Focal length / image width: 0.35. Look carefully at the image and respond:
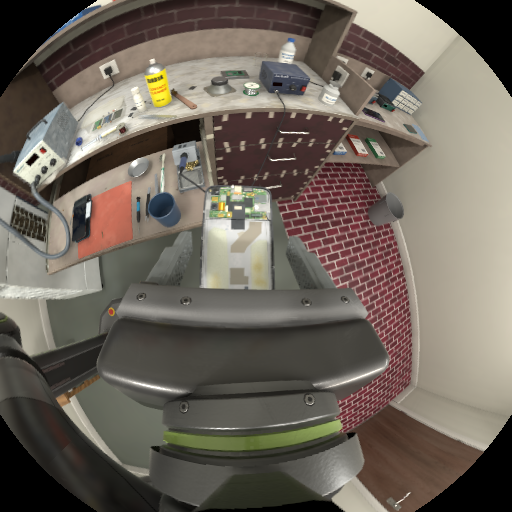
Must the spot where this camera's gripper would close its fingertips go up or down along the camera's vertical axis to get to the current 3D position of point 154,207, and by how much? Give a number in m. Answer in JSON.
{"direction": "up", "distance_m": 0.114}

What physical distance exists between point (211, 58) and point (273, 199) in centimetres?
96.3

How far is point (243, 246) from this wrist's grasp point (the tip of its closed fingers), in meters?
0.02

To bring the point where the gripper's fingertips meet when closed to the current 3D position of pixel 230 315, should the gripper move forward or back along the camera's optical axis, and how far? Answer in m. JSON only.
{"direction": "back", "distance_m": 0.098}

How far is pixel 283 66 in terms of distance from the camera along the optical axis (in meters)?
0.37

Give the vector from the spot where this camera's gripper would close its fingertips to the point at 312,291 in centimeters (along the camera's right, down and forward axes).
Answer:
(4.1, 2.8, -8.2)

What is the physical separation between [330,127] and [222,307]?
785 mm

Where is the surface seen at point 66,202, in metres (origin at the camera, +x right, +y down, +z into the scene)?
(-0.738, -0.208, 0.404)

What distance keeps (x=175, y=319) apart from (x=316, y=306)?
5.7cm

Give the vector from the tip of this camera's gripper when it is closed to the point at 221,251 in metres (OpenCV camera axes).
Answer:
(-0.020, 0.007, 0.014)

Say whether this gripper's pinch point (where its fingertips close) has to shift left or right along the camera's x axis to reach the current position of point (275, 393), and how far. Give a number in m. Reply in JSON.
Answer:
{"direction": "right", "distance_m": 0.019}

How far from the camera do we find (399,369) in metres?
1.20

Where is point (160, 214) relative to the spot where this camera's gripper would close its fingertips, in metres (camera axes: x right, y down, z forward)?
(-0.253, -0.104, 0.287)

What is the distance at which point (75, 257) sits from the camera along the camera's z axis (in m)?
0.39

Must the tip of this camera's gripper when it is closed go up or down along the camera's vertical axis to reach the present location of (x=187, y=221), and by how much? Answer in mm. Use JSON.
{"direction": "up", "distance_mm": 82}

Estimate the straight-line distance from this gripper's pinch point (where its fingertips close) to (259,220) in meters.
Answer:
0.04

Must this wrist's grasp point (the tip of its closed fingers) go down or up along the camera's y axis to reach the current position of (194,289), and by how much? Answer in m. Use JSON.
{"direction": "down", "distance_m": 0.026}

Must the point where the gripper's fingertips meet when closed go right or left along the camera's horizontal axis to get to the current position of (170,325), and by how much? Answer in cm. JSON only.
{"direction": "left", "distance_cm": 1.6}

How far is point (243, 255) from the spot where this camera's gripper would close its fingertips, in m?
0.02

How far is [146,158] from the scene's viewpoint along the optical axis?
0.46m
